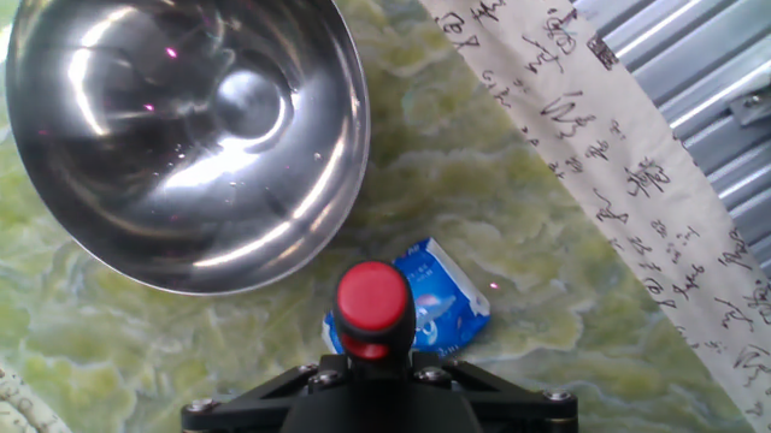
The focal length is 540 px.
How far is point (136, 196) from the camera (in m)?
0.439
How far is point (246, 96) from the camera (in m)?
0.514
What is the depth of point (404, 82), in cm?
50.0
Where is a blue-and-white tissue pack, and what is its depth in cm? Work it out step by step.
Pixel: (451, 304)
Opposite edges: (396, 260), (467, 344)
Size in the image = √((467 − 396)² + (344 − 260)²) = 110 px
Physical size ≈ 10.6 cm
Depth = focal length × physical size / size in the image = 540 × 10.6 / 110 = 52.0 cm
